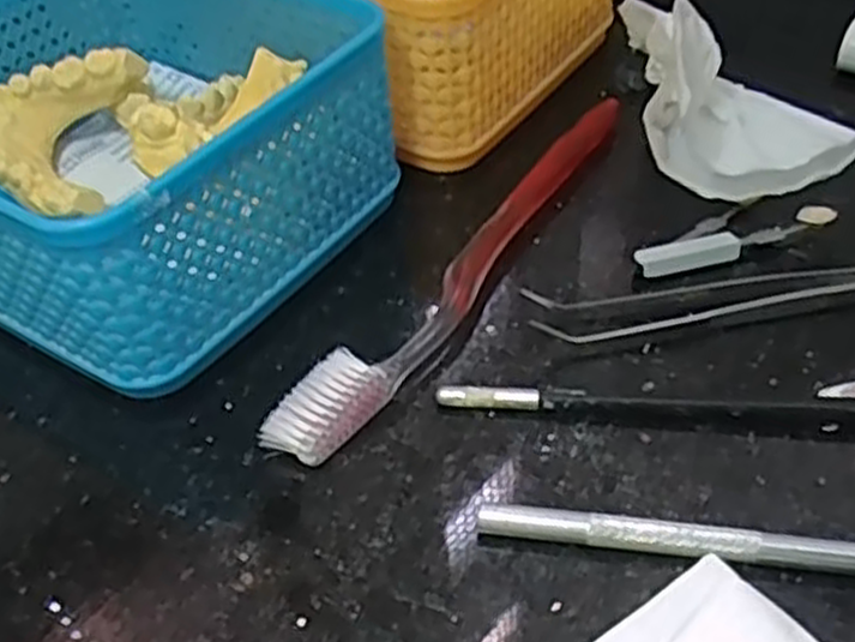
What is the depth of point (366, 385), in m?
0.290
